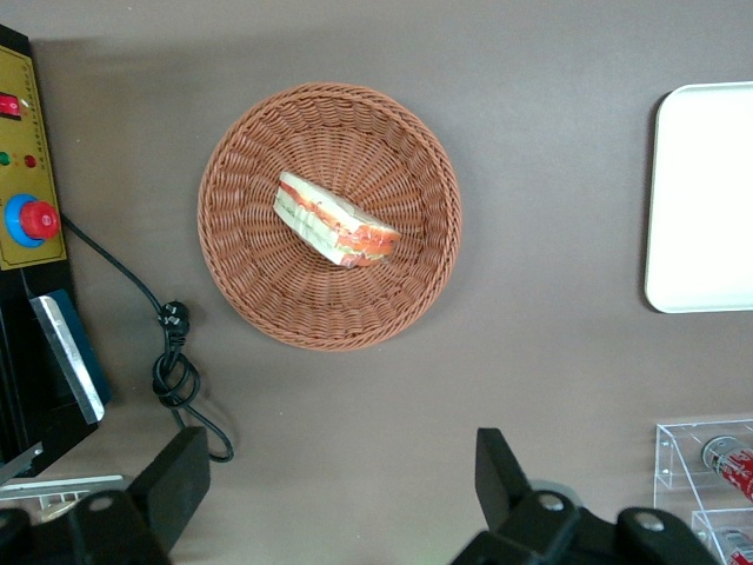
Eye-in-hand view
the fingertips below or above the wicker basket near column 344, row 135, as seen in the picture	below
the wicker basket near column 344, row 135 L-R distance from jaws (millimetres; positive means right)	-27
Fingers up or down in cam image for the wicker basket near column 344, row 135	up
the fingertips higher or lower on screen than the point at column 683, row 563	higher
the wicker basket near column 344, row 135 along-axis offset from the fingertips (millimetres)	397
